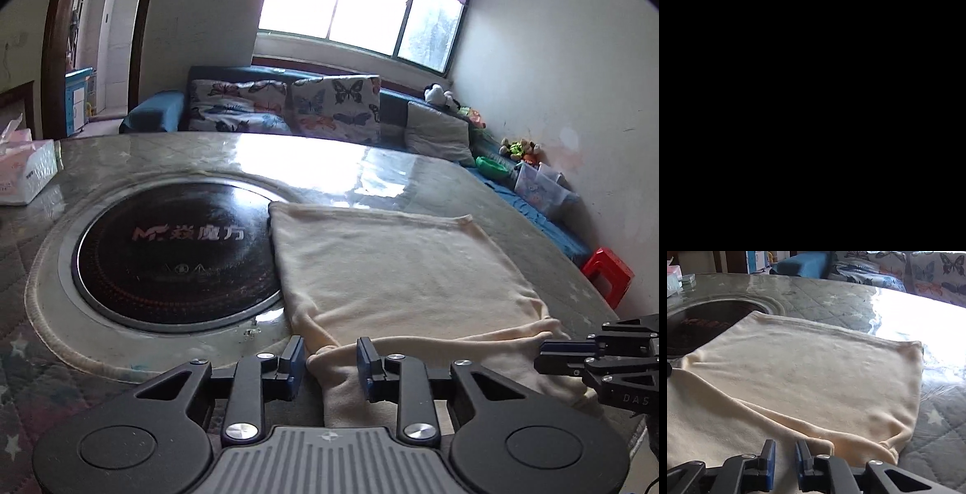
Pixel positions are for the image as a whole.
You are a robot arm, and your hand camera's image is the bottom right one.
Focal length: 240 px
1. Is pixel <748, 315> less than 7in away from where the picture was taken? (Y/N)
N
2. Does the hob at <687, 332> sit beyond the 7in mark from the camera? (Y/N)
Y
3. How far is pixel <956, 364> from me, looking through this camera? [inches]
It's 12.3in away.
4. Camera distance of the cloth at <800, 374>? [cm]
About 26.8cm from the camera.
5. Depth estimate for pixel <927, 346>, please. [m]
The depth is 0.347m.
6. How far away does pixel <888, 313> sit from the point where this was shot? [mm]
That's 441mm.
